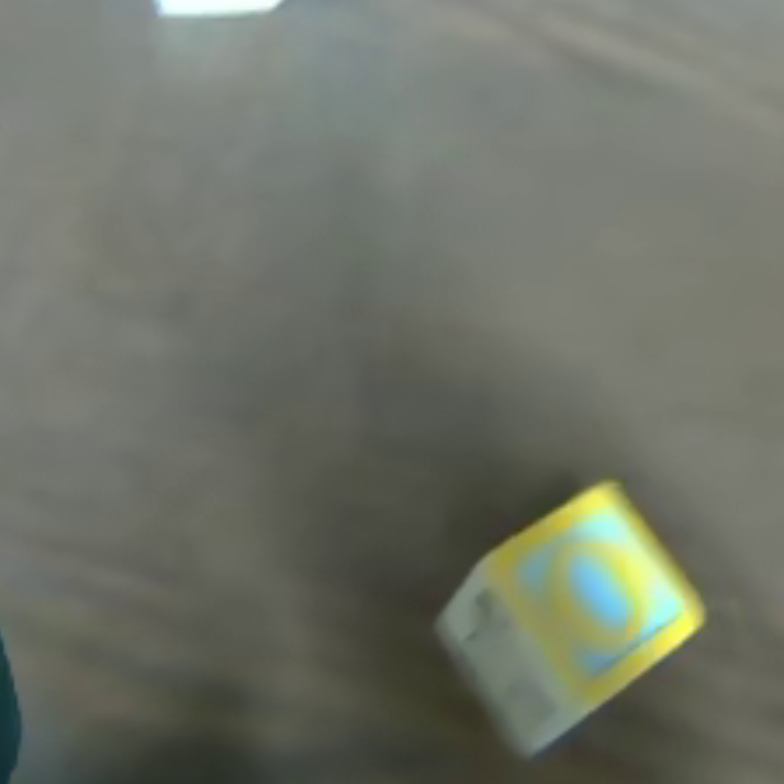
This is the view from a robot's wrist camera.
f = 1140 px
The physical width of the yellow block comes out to three centimetres.
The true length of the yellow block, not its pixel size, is four centimetres.
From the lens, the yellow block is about nineteen centimetres away.
